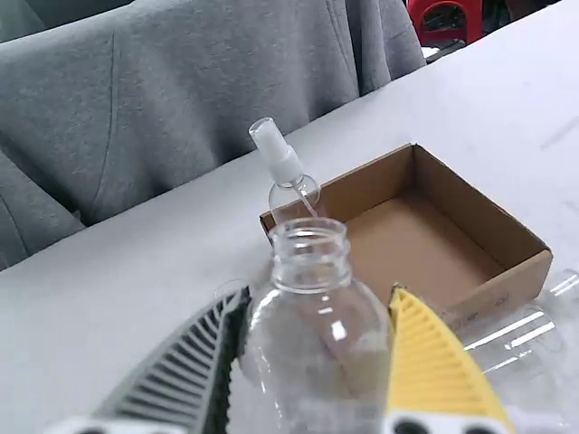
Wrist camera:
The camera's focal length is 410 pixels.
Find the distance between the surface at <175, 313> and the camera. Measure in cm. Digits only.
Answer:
35.6
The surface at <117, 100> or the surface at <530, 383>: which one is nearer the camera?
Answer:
surface at <530, 383>
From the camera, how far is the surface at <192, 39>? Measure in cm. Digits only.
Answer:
39.1
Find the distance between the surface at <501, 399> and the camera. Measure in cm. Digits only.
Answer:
25.5
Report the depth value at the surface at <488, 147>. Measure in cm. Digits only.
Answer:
40.9
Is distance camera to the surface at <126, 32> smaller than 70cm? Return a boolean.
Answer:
true
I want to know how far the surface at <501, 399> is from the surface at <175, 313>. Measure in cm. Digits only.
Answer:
25.5
